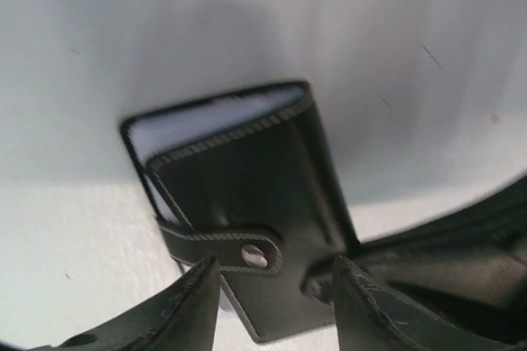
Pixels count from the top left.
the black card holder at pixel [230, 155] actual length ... 4.4 inches
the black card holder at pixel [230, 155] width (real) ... 2.9 inches
